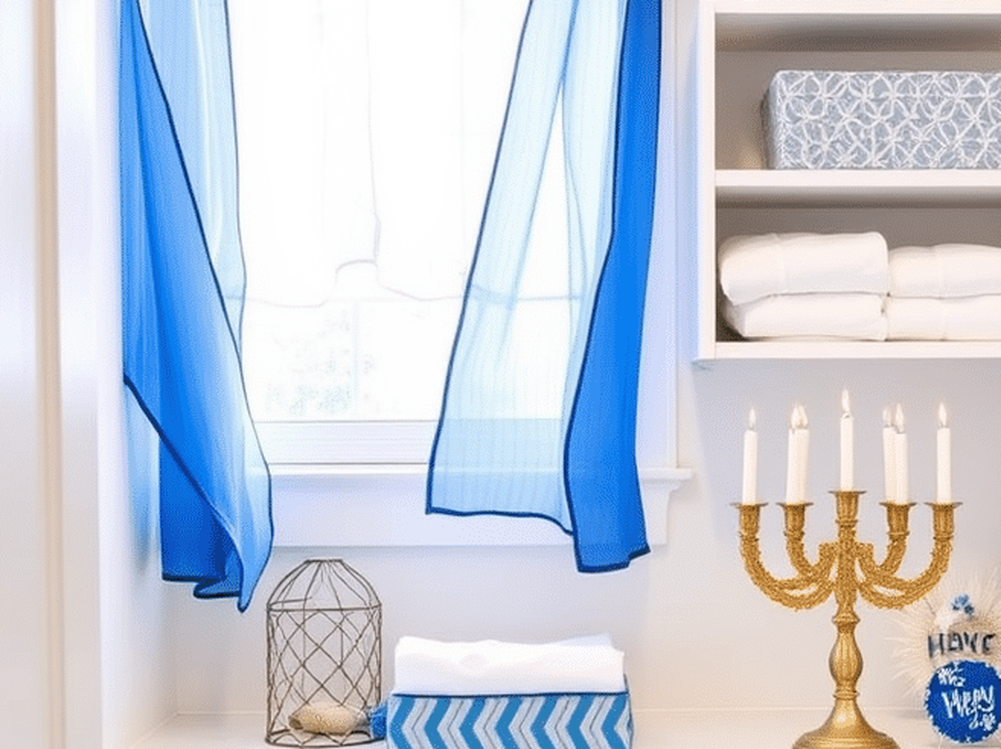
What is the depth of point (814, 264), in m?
2.369
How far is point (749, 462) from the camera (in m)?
2.281
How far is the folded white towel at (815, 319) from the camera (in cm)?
237.7
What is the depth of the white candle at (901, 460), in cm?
225.0
